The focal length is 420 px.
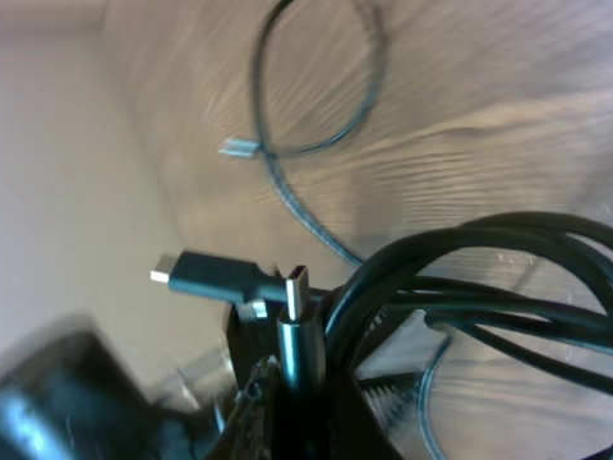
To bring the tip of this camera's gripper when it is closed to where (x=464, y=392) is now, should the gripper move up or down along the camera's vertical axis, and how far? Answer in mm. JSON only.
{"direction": "down", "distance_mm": 100}

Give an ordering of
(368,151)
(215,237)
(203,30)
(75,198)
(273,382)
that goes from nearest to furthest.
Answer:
(273,382)
(368,151)
(203,30)
(215,237)
(75,198)

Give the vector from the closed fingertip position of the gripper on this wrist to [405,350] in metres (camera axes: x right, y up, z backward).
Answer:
(0.089, -0.077, -0.286)

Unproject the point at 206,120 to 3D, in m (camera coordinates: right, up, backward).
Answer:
(-0.131, 0.143, -0.545)

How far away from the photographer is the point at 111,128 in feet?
2.700

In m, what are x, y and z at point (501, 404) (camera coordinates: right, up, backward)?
(0.148, -0.132, -0.309)

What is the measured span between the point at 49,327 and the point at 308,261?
0.541m

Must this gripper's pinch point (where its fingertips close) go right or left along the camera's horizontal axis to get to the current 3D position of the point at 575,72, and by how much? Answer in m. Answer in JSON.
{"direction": "right", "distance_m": 0.126}

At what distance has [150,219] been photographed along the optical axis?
84.6 cm

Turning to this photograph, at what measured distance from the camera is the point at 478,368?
0.315m

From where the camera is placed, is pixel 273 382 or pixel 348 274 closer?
pixel 273 382

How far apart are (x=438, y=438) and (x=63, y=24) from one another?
0.891 meters

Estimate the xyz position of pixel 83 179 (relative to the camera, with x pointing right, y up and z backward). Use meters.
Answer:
(-0.419, 0.095, -0.786)

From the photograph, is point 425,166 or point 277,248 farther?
point 277,248

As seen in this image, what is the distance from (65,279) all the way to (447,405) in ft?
2.237

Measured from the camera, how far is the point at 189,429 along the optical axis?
22.4 cm

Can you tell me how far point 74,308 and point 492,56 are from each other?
77.9 centimetres

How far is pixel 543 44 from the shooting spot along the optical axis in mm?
199

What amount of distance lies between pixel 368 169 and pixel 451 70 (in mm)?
107

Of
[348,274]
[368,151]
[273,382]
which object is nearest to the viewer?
[273,382]

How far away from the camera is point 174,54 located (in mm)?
551

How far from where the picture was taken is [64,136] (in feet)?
2.545

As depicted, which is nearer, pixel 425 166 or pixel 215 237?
pixel 425 166

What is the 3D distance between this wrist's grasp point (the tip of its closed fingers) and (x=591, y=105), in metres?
0.190

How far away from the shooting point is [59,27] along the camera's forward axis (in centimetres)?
76.7

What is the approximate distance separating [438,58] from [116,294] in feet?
2.426

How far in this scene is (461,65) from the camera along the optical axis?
238mm
